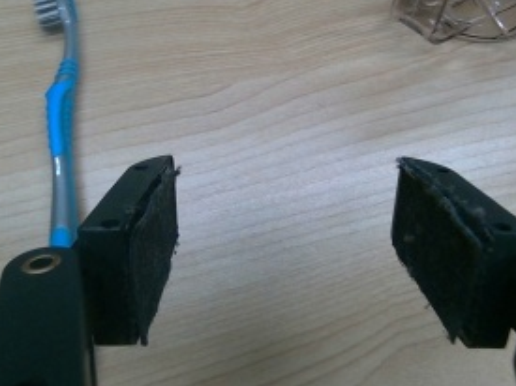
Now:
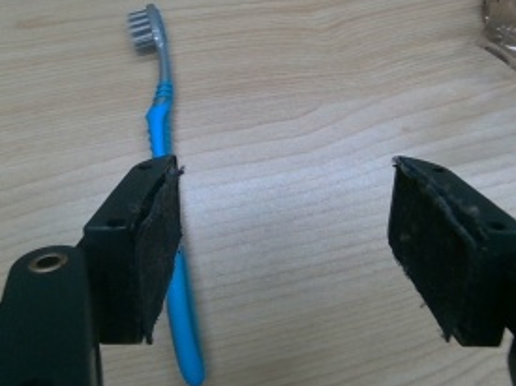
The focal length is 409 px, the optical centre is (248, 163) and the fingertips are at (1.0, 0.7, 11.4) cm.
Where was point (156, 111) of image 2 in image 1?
[56, 89]
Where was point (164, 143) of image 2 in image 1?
[61, 122]
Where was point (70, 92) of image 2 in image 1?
out of view
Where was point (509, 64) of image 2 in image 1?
[426, 38]
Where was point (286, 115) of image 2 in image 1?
[198, 92]
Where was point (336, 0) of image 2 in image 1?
out of view
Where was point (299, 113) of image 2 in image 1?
[212, 90]
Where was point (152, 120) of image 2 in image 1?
[51, 99]
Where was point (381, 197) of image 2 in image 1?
[293, 173]
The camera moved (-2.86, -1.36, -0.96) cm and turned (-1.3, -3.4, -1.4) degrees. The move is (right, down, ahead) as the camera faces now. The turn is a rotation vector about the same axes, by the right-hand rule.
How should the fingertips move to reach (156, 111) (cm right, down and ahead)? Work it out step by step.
Match in image 1: (56, 89)
Lens distortion: small
With the camera's turn undone = (56, 89) rotated by (1.3, 3.4, 1.4) degrees = (86, 77)
Shift in x = 86 − 156 = -70 px
Pixels from centre = 86 − 248 = -162 px
Depth = (focal length × move right − pixels from centre × move ahead) ÷ shift = (409 × (-2.86) − (-162) × (-0.96)) ÷ (-70) = (-1169.74 − 155.52) ÷ (-70) = -1325.26 ÷ (-70) = 18.9 cm
Right of the camera = (x − centre x) × depth ÷ focal length = (156 − 248) × 18.9 ÷ 409 = -4.3 cm
Down from the camera = (y − centre y) × depth ÷ focal length = (111 − 163) × 18.9 ÷ 409 = -2.4 cm
Offset = (right, down, depth) − fingertips = (-4.3, -2.4, 18.9) − (1.0, 0.7, 11.4) = (-5.3, -3.1, 7.5) cm
If I closed now, would that point be between the fingertips? no
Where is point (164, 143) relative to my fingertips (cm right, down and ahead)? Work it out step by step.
Match in image 1: (61, 122)
Lens distortion: small
With the camera's turn undone = (61, 122) rotated by (1.3, 3.4, 1.4) degrees = (90, 110)
Shift in x = 90 − 164 = -74 px
Pixels from centre = 90 − 248 = -158 px
Depth = (focal length × move right − pixels from centre × move ahead) ÷ shift = (409 × (-2.86) − (-158) × (-0.96)) ÷ (-74) = (-1169.74 − 151.68) ÷ (-74) = -1321.42 ÷ (-74) = 17.9 cm
Right of the camera = (x − centre x) × depth ÷ focal length = (164 − 248) × 17.9 ÷ 409 = -3.7 cm
Down from the camera = (y − centre y) × depth ÷ focal length = (143 − 163) × 17.9 ÷ 409 = -0.9 cm
Offset = (right, down, depth) − fingertips = (-3.7, -0.9, 17.9) − (1.0, 0.7, 11.4) = (-4.7, -1.6, 6.5) cm
If I closed now, would that point be between the fingertips? no
